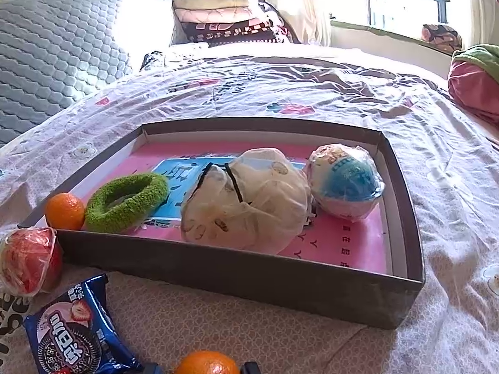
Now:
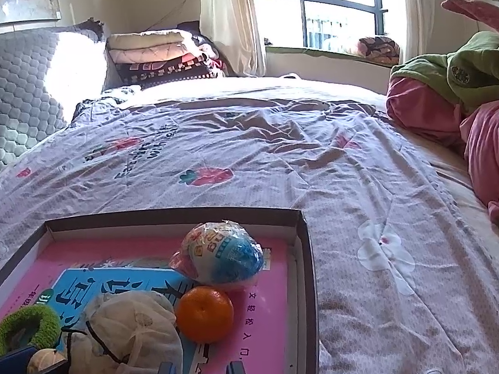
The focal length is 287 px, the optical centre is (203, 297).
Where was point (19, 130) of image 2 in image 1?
[89, 72]
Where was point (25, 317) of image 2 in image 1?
[130, 181]
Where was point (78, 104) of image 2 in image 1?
[146, 55]
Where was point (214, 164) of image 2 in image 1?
[297, 102]
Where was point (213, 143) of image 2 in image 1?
[293, 87]
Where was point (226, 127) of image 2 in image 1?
[302, 79]
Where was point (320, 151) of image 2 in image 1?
[389, 106]
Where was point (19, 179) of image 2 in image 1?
[98, 106]
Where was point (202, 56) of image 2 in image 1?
[269, 22]
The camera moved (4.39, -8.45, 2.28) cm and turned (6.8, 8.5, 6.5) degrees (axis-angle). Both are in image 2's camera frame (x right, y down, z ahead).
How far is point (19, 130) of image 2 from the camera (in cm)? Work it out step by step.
Match in image 1: (89, 72)
Lens distortion: too large to triangulate
Depth ≈ 75.7 cm
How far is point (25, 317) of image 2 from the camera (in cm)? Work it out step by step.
Match in image 1: (130, 181)
Lens distortion: too large to triangulate
Depth ≈ 21.5 cm
